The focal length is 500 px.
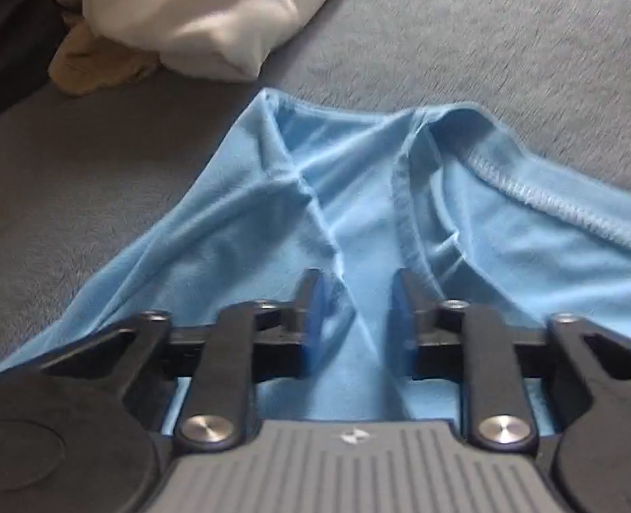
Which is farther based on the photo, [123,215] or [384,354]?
[123,215]

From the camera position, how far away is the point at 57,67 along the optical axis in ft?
0.961

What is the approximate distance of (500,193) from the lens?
0.588 ft

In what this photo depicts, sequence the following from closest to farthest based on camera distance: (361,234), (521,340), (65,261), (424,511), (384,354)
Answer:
(424,511) < (521,340) < (384,354) < (361,234) < (65,261)

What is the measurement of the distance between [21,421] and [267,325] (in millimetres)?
56

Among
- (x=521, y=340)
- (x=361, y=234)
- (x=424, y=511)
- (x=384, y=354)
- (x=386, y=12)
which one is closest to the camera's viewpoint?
(x=424, y=511)

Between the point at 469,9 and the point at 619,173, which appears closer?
the point at 619,173

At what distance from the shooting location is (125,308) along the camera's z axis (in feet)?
0.598

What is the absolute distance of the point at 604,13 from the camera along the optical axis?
0.218 m

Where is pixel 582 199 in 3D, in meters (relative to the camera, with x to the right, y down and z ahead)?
(0.098, -0.018, 0.167)

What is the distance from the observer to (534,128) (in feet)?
0.629

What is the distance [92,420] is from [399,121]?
0.175m

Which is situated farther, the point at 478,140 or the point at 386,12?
the point at 386,12

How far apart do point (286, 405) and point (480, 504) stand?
0.373 ft

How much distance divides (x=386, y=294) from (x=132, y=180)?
0.138 m

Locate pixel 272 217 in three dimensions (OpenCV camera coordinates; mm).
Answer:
(-16, -14, 185)

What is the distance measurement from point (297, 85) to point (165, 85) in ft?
0.276

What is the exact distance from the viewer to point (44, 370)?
7.2cm

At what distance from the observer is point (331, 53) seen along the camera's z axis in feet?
0.822

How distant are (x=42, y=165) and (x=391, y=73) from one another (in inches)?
8.05

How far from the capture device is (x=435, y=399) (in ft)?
0.482

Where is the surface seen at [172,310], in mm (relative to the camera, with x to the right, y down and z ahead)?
(-51, 21, 178)

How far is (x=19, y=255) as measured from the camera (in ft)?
0.747
